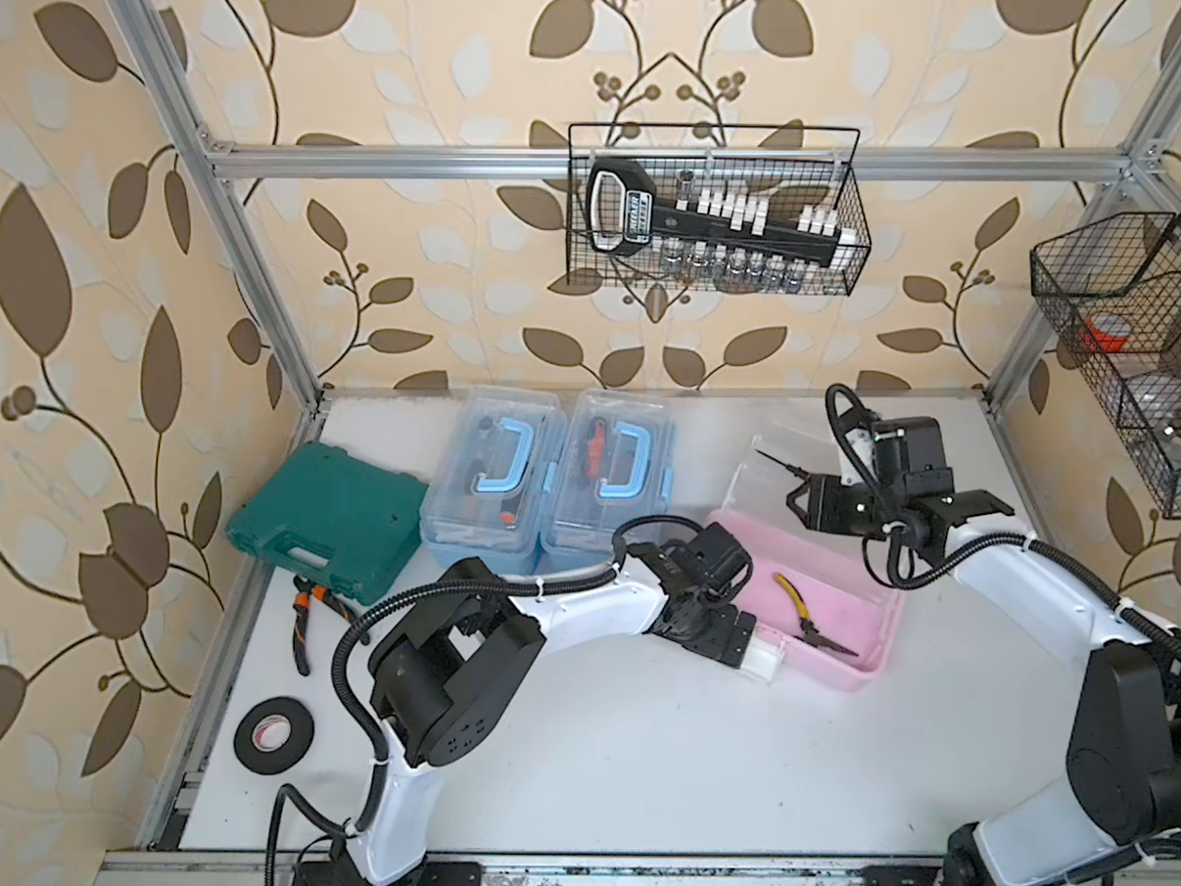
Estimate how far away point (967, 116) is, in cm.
89.7
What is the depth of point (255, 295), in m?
1.080
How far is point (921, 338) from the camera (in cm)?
117.6
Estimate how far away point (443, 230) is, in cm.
102.7
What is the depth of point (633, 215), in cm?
87.6
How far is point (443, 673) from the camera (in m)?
0.521
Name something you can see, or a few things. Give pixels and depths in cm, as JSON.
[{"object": "green tool case", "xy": [352, 523], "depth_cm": 100.4}, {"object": "orange screwdriver far box", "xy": [594, 447], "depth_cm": 105.8}, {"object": "black tape roll", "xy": [298, 745], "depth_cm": 85.9}, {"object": "black socket set holder", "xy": [625, 217], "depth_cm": 88.0}, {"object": "red tape roll", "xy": [1103, 331], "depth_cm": 82.0}]
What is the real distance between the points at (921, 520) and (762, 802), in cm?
38.9
